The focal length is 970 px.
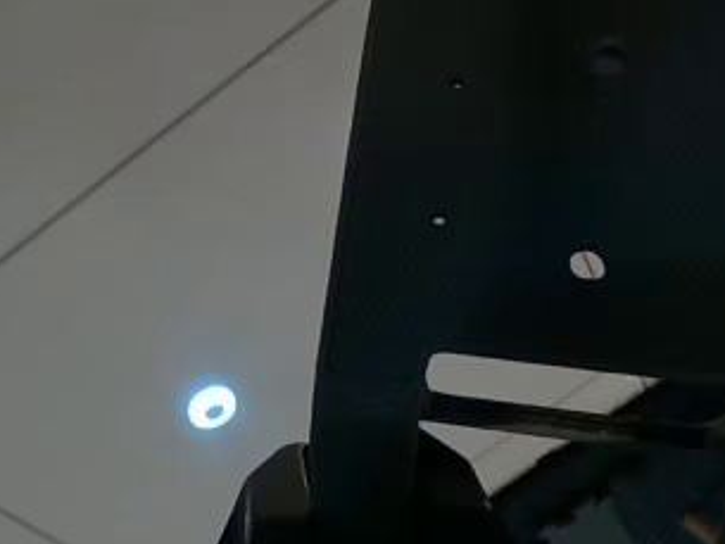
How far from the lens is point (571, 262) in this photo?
0.277ft

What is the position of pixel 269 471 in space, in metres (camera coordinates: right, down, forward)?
(-0.009, 0.020, 0.095)

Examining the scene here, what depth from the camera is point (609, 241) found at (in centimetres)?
8.5

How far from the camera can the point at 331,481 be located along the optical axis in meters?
0.08

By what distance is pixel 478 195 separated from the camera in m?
0.09

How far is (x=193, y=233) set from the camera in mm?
771

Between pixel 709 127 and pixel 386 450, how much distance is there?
3.9cm

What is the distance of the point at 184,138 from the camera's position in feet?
2.34

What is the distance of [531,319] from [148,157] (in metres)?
0.66

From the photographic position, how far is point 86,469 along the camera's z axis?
0.88m

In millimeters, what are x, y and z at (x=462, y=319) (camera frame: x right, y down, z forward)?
(8, 4, 84)

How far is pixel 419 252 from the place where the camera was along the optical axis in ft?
0.28

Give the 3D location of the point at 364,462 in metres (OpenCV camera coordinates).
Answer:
(0.000, 0.017, 0.083)

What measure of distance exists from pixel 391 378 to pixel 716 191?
32 mm

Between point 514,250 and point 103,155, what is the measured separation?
2.097 ft

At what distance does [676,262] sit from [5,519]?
92.3 cm

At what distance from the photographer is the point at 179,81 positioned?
0.68 m
